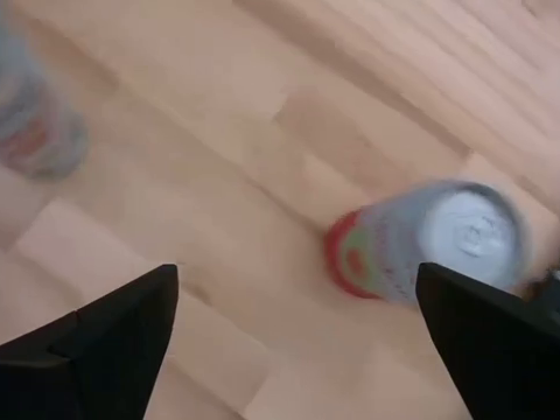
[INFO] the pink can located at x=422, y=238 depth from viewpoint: 17.1cm
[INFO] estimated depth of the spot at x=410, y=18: 33.8cm
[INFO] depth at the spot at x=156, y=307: 8.8cm
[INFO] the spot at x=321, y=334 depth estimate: 27.3cm
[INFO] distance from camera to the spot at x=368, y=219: 21.6cm
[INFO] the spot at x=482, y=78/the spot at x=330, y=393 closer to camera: The spot at x=330, y=393
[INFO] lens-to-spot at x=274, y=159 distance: 28.9cm
